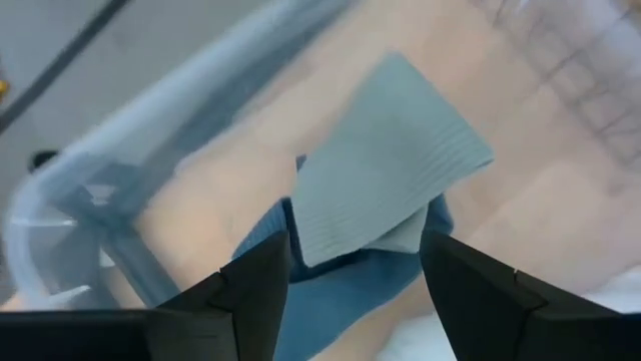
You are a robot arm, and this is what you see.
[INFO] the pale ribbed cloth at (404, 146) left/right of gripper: right
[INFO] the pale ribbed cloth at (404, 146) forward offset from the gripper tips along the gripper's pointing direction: 7 centimeters
